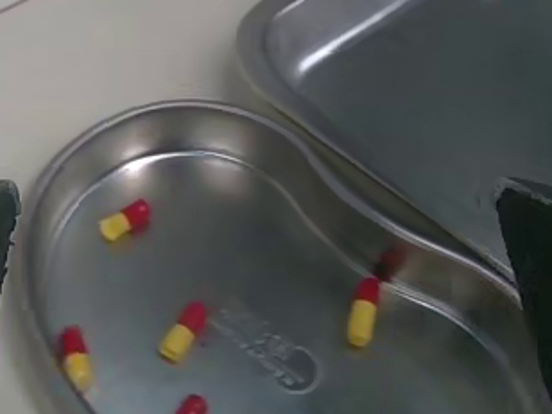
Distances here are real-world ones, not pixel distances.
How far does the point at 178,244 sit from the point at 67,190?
4.2cm

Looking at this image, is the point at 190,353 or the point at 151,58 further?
the point at 151,58

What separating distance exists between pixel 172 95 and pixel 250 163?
0.05 meters

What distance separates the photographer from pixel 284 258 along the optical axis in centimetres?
23.6

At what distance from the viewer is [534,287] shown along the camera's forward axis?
0.313ft

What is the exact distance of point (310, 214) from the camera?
246 mm

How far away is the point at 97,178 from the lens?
0.24 metres

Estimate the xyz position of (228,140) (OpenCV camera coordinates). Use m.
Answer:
(-0.018, -0.024, 0.258)

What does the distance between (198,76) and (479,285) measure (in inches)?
5.31

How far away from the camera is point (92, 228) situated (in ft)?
0.77

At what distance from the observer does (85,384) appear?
0.20m

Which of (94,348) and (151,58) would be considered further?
(151,58)

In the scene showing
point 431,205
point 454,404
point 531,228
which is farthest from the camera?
point 431,205

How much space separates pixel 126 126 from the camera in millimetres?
249

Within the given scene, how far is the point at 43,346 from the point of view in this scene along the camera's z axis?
190mm

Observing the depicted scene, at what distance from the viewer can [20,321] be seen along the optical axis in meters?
0.20

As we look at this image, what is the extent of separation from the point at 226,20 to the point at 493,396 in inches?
7.40

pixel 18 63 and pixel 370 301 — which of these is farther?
pixel 18 63

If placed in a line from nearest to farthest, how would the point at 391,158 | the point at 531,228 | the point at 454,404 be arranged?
the point at 531,228
the point at 454,404
the point at 391,158

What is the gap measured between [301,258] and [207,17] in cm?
13.3

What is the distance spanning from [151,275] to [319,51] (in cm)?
12.9

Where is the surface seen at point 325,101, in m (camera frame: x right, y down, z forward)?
(0.019, -0.042, 0.285)

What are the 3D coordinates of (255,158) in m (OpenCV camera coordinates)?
(-0.008, -0.018, 0.256)
